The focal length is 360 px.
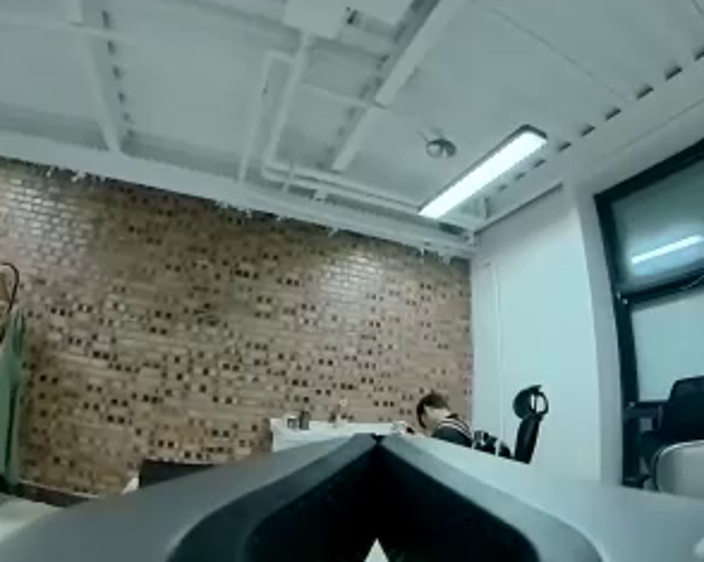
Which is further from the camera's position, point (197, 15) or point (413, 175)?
point (413, 175)

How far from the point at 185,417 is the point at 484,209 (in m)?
2.982

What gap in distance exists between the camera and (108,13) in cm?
152.5

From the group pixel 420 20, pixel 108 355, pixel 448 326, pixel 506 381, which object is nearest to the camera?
pixel 420 20

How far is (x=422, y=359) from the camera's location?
305.4cm

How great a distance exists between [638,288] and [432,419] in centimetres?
168.7

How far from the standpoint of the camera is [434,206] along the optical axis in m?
2.583

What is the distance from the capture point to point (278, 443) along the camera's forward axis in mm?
2256

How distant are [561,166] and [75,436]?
3939 mm

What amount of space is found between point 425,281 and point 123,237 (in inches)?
99.25

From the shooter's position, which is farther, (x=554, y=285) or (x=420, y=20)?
(x=554, y=285)

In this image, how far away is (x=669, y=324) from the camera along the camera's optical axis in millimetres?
1876

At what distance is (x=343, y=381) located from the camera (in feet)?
9.076

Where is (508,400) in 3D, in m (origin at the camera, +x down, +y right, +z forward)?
(0.982, 1.260, 2.704)

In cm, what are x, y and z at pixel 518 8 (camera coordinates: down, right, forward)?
(-135.2, 81.2, 141.2)

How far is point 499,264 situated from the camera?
10.108 ft

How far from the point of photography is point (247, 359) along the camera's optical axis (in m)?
2.547

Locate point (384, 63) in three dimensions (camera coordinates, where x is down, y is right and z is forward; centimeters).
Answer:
(-125.5, 17.7, 187.1)

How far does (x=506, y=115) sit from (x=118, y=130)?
2.818 meters

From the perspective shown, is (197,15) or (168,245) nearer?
(197,15)

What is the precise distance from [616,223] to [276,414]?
2.928 meters

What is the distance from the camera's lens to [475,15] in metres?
1.499

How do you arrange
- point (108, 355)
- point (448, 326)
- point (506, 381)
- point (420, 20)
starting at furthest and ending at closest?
1. point (448, 326)
2. point (506, 381)
3. point (108, 355)
4. point (420, 20)
